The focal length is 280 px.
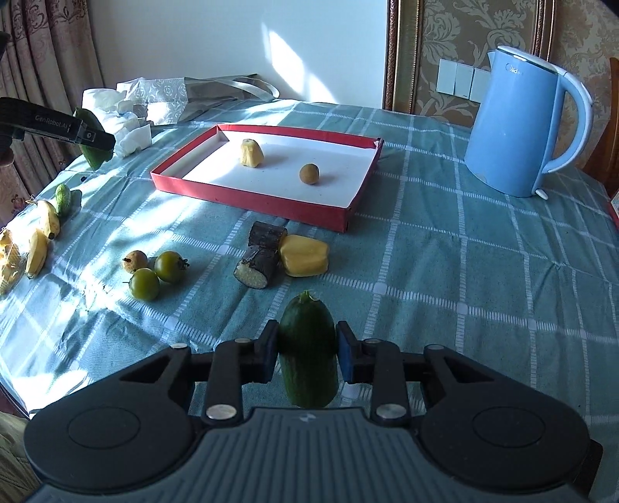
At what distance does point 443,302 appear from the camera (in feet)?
0.86

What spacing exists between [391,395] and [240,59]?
100.0cm

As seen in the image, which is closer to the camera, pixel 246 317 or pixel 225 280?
pixel 246 317

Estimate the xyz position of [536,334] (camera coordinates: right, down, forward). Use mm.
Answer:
(242, 81, 225)

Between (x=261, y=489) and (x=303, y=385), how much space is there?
95 millimetres

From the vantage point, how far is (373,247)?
0.32 m

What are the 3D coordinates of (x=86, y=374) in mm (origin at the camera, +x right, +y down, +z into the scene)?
(-226, 120, 217)

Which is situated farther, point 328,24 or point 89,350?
point 328,24

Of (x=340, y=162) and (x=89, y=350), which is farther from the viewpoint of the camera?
(x=340, y=162)

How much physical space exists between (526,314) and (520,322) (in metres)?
0.01

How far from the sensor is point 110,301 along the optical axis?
27.7 centimetres

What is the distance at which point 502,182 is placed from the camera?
37.6 cm

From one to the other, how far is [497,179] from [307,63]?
63.6 cm

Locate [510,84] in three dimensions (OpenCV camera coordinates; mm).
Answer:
(297, -251, 286)

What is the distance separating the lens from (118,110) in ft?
1.84

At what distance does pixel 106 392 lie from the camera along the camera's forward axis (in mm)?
54

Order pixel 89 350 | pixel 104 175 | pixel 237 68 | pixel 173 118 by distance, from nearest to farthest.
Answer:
pixel 89 350 < pixel 104 175 < pixel 173 118 < pixel 237 68

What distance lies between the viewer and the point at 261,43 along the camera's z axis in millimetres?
702

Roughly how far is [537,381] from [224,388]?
28.7 centimetres

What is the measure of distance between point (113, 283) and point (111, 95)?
1.885 feet

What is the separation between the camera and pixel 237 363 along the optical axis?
8.0cm

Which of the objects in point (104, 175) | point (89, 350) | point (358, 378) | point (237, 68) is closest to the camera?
point (358, 378)

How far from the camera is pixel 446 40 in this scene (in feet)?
1.55
